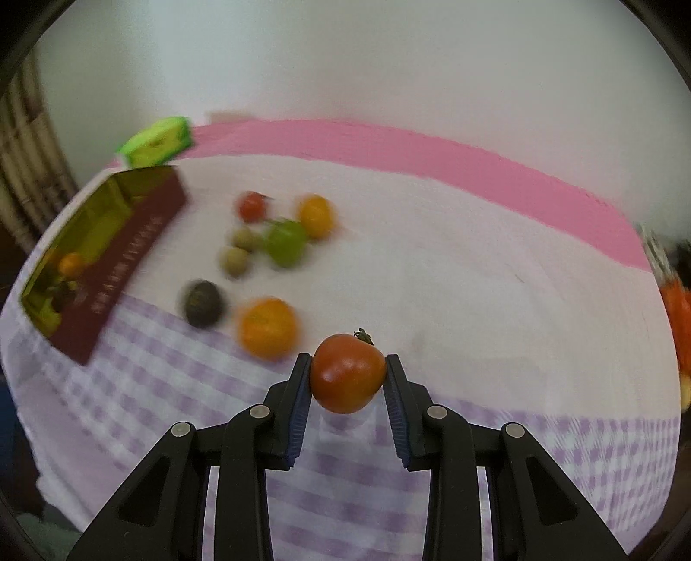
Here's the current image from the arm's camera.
Jaw opening for the green fruit located at (286, 240) in meters? Number only.
Answer:
0.030
Tell me how far into the scene the small red tomato located at (253, 205) sits, measured from the camera. I need it in meters. Number only.
Answer:
0.227
How far is the green fruit located at (286, 240) from me, looking through this camera in meters? Number only.
Answer:
0.194
